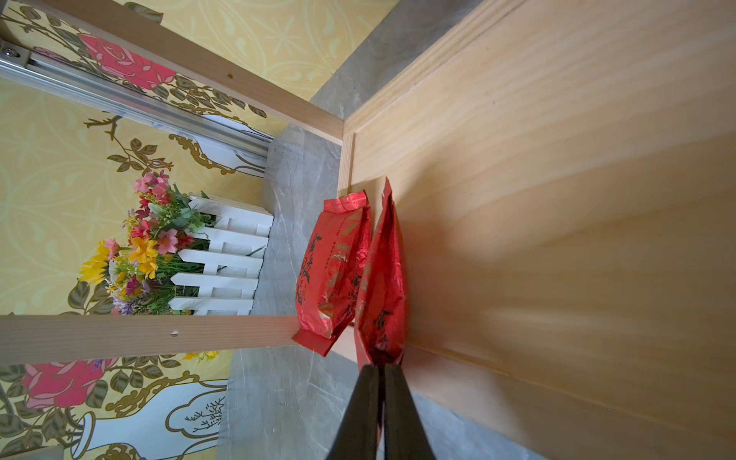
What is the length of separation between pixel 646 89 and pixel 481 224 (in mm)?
64

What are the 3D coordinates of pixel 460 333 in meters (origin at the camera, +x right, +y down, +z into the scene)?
(0.037, 0.042, 0.114)

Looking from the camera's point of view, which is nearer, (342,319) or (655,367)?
(655,367)

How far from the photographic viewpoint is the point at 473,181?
0.123 m

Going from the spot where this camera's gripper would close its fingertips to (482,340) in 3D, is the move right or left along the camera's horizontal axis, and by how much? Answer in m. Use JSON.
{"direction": "right", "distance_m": 0.043}

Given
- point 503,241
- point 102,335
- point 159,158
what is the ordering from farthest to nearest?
point 159,158
point 102,335
point 503,241

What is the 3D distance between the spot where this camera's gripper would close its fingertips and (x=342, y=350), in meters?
0.086

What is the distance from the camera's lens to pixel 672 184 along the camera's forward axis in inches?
2.84

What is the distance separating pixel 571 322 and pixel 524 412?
3.2 centimetres

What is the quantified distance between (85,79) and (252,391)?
562 mm

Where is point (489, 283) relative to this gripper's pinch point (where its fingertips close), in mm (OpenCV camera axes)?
(47, -30, 13)

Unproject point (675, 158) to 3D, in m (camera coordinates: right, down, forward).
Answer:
(0.084, -0.019, 0.073)

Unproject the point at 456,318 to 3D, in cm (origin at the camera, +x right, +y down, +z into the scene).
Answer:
(3.6, 3.7, 11.7)

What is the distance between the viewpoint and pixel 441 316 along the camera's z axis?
123 millimetres

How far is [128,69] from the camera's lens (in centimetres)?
43.0

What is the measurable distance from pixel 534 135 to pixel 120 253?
0.494 m

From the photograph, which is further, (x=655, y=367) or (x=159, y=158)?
(x=159, y=158)

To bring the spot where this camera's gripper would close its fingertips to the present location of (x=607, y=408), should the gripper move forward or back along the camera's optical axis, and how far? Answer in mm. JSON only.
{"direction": "back", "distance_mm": 23}

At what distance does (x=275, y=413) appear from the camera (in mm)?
299

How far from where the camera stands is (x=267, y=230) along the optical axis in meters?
0.450

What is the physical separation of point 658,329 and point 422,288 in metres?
0.084

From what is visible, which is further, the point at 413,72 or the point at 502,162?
the point at 413,72

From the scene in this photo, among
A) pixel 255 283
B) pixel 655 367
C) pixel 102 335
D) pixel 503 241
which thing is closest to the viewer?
pixel 655 367

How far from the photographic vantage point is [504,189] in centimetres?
11.0

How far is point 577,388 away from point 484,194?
72 millimetres

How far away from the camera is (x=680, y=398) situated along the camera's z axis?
0.064 m

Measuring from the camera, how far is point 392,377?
0.085 metres
